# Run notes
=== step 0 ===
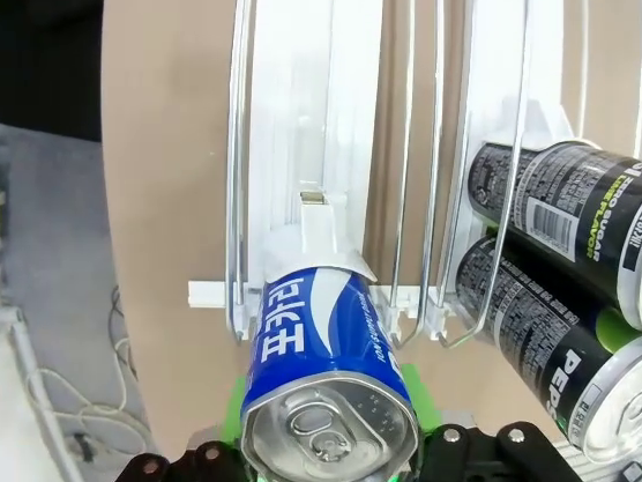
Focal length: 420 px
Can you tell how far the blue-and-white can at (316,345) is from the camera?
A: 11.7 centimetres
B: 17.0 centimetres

A: 11.7 centimetres

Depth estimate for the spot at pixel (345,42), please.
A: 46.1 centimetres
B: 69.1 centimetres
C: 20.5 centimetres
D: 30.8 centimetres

C: 20.5 centimetres

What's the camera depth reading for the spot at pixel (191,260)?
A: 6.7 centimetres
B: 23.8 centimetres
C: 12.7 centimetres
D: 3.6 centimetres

B: 23.8 centimetres

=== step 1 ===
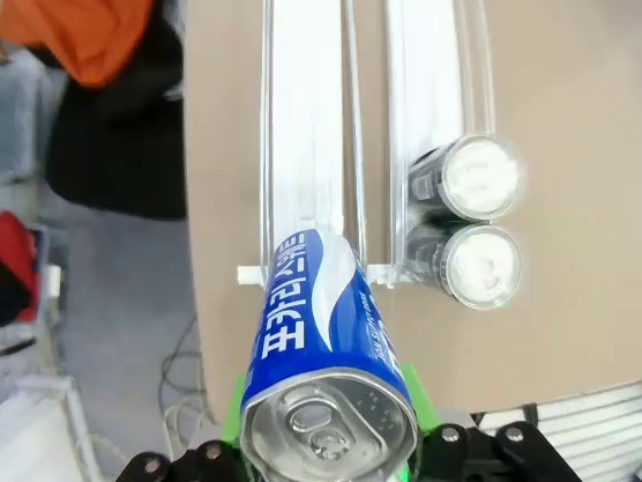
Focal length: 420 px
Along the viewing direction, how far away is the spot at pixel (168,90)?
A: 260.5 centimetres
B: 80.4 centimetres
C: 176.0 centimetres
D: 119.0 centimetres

B: 80.4 centimetres

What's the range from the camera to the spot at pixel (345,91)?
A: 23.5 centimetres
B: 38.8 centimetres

B: 38.8 centimetres

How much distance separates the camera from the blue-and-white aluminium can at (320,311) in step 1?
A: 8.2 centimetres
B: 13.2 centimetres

B: 13.2 centimetres

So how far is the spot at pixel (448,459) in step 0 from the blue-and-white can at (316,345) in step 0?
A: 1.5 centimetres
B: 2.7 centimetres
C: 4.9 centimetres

C: 4.9 centimetres

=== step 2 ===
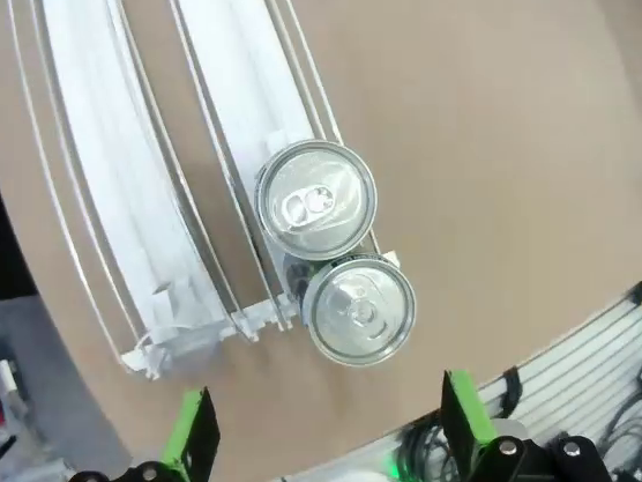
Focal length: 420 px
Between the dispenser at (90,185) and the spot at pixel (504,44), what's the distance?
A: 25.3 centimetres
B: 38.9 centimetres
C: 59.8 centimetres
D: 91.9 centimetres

B: 38.9 centimetres

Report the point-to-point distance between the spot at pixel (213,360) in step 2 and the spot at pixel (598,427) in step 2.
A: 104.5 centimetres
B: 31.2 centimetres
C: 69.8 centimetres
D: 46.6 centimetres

C: 69.8 centimetres

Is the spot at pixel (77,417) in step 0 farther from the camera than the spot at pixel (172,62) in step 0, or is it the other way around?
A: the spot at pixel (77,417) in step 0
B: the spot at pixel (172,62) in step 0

A: the spot at pixel (77,417) in step 0

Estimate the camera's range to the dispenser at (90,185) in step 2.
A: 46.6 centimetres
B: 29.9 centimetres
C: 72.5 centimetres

B: 29.9 centimetres

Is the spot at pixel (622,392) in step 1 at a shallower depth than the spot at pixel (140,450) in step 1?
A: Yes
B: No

A: Yes

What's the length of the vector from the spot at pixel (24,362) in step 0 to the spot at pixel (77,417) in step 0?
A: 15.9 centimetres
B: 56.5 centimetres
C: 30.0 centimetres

C: 30.0 centimetres

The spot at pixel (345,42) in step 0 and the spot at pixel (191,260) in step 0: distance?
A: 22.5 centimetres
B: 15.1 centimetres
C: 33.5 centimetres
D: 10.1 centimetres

B: 15.1 centimetres

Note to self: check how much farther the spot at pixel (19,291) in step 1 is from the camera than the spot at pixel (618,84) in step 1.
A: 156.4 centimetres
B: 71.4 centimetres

B: 71.4 centimetres

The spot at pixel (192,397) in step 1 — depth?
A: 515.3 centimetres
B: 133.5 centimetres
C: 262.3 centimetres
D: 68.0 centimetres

B: 133.5 centimetres

